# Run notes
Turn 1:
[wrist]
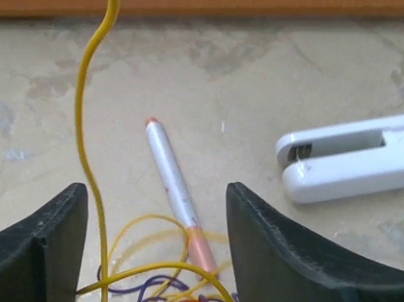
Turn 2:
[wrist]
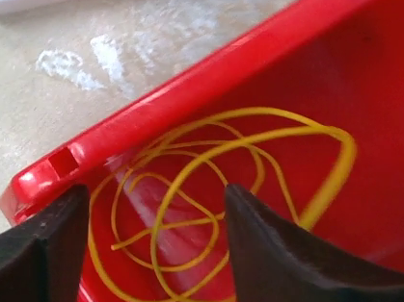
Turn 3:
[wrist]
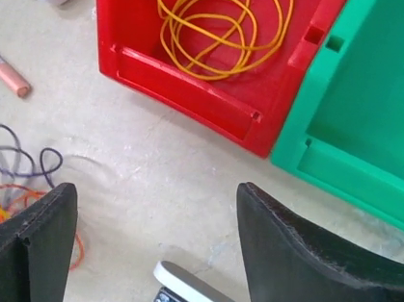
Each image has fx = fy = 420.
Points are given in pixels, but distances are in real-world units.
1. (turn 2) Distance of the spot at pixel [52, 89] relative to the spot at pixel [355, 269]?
It's about 6 inches.
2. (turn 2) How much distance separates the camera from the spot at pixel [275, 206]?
8 inches, roughly.
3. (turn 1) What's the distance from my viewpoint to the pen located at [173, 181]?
It's about 11 inches away.
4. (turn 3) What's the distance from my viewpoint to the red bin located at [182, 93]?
That's 10 inches.
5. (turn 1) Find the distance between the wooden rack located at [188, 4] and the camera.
Looks like 14 inches.
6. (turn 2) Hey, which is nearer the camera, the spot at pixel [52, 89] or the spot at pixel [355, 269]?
The spot at pixel [355, 269].
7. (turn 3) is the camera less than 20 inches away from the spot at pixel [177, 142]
Yes.
